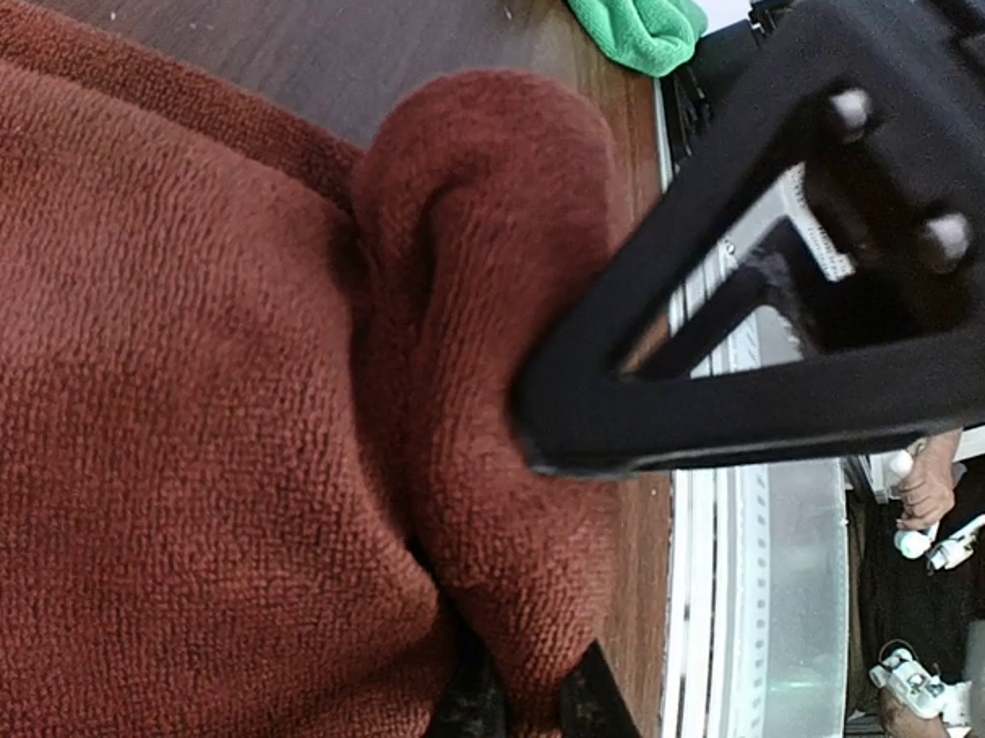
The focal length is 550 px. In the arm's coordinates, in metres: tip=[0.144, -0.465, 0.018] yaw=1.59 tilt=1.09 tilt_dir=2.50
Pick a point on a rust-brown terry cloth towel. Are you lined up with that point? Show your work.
Rust-brown terry cloth towel: at (263, 325)
Where the gripper would land if lowered vertically: (464, 637)
Error right in the picture ≈ -0.058 m
Error up in the picture ≈ 0.044 m
Picture right, in the arm's axes = (cos(yaw), sin(yaw)) = (cos(1.59), sin(1.59)) = (-0.019, 1.000)
Picture up, in the arm's axes = (-sin(yaw), cos(yaw)) = (-1.000, -0.019)
Move = error right · picture right + error up · picture up = -0.058 · (-0.019, 1.000) + 0.044 · (-1.000, -0.019) = (-0.043, -0.059) m
New position = tip + move = (0.144, -0.465) + (-0.043, -0.059) = (0.101, -0.524) m
Distance to move = √((-0.043)² + (-0.059)²) = 0.073 m
Lined up (within 0.02 m)? 0.073 ≥ 0.02, so no
